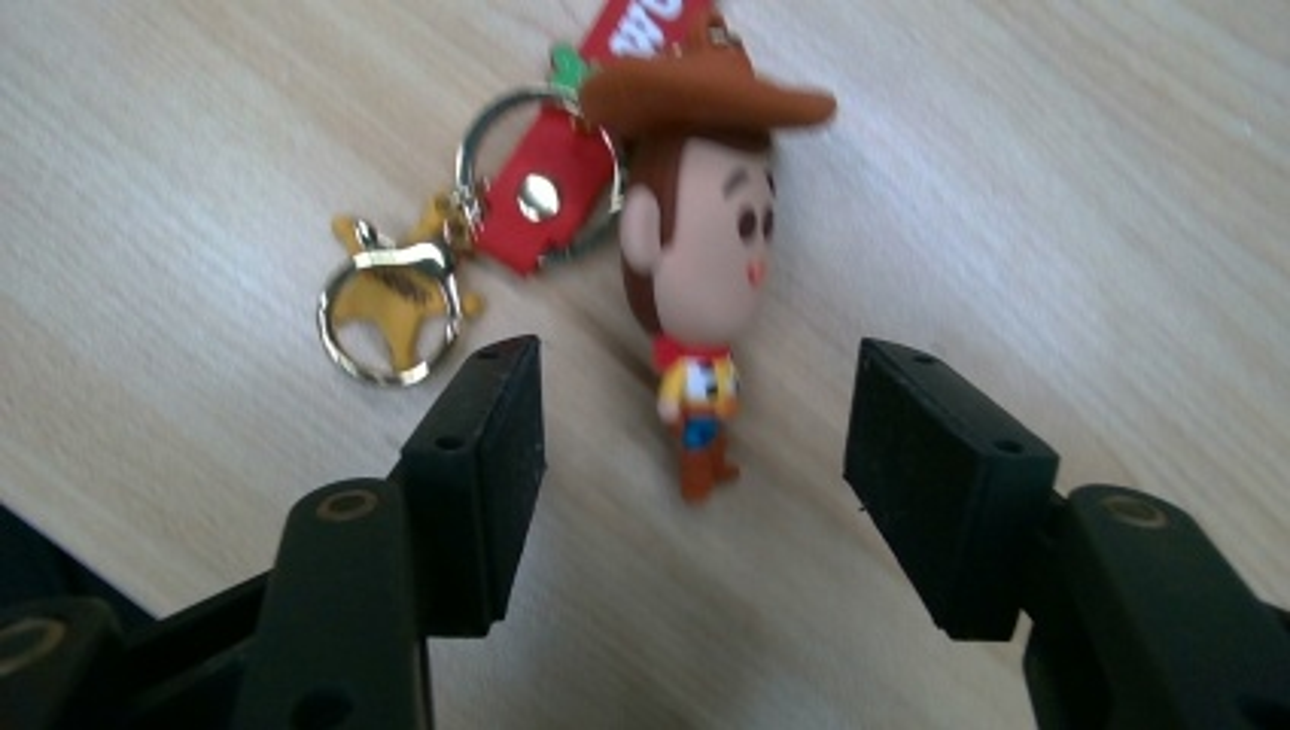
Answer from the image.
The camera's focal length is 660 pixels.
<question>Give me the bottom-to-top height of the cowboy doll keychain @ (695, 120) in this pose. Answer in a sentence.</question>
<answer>I'd say 0.028 m.</answer>
